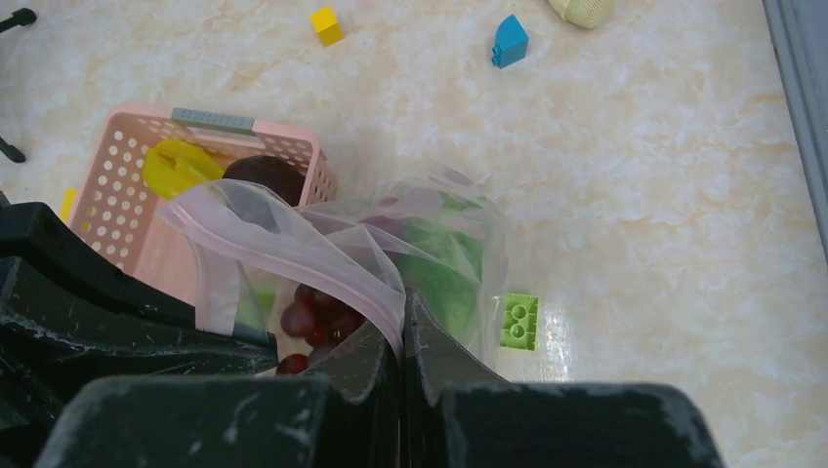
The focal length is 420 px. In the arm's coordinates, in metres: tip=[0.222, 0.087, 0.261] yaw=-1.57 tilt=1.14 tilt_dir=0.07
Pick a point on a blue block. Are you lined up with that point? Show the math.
Blue block: pixel (510, 38)
Where the gripper would land if lowered vertically: (444, 329)
Gap right in the picture ≈ 0.071 m
Gap up in the picture ≈ 0.272 m
Picture right, in the arm's axes = (cos(yaw), sin(yaw)) = (cos(-1.57), sin(-1.57)) = (0.001, -1.000)
Picture up, in the arm's axes = (-sin(yaw), cos(yaw)) = (1.000, 0.001)
Move = gap right × picture right + gap up × picture up = 0.071 × (0.001, -1.000) + 0.272 × (1.000, 0.001) = (0.272, -0.071) m
New position = tip + move = (0.222, 0.087) + (0.272, -0.071) = (0.494, 0.016) m
Length of the move = √(0.272² + (-0.071)²) = 0.281 m
Lined up (within 0.02 m)? 0.281 ≥ 0.02, so no
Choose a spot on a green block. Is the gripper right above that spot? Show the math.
Green block: pixel (518, 331)
Where the gripper would land if lowered vertically: (444, 329)
Gap right in the picture ≈ 0.066 m
Gap up in the picture ≈ -0.003 m
Picture right, in the arm's axes = (cos(yaw), sin(yaw)) = (cos(-1.57), sin(-1.57)) = (0.001, -1.000)
Picture up, in the arm's axes = (-sin(yaw), cos(yaw)) = (1.000, 0.001)
Move = gap right × picture right + gap up × picture up = 0.066 × (0.001, -1.000) + (-0.003) × (1.000, 0.001) = (-0.003, -0.066) m
New position = tip + move = (0.222, 0.087) + (-0.003, -0.066) = (0.219, 0.021) m
Length of the move = √((-0.003)² + (-0.066)²) = 0.066 m
Lined up (within 0.02 m)? 0.066 ≥ 0.02, so no
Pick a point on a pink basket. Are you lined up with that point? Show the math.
Pink basket: pixel (113, 221)
Where the gripper would land if lowered vertically: (444, 329)
Gap right in the picture ≈ -0.311 m
Gap up in the picture ≈ 0.098 m
Picture right, in the arm's axes = (cos(yaw), sin(yaw)) = (cos(-1.57), sin(-1.57)) = (0.001, -1.000)
Picture up, in the arm's axes = (-sin(yaw), cos(yaw)) = (1.000, 0.001)
Move = gap right × picture right + gap up × picture up = -0.311 × (0.001, -1.000) + 0.098 × (1.000, 0.001) = (0.098, 0.311) m
New position = tip + move = (0.222, 0.087) + (0.098, 0.311) = (0.320, 0.398) m
Length of the move = √(0.098² + 0.311²) = 0.326 m
Lined up (within 0.02 m)? 0.326 ≥ 0.02, so no
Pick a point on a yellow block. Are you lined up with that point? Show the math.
Yellow block: pixel (323, 19)
Where the gripper would land if lowered vertically: (444, 329)
Gap right in the picture ≈ -0.119 m
Gap up in the picture ≈ 0.318 m
Picture right, in the arm's axes = (cos(yaw), sin(yaw)) = (cos(-1.57), sin(-1.57)) = (0.001, -1.000)
Picture up, in the arm's axes = (-sin(yaw), cos(yaw)) = (1.000, 0.001)
Move = gap right × picture right + gap up × picture up = -0.119 × (0.001, -1.000) + 0.318 × (1.000, 0.001) = (0.318, 0.119) m
New position = tip + move = (0.222, 0.087) + (0.318, 0.119) = (0.540, 0.206) m
Length of the move = √(0.318² + 0.119²) = 0.340 m
Lined up (within 0.02 m)? 0.340 ≥ 0.02, so no
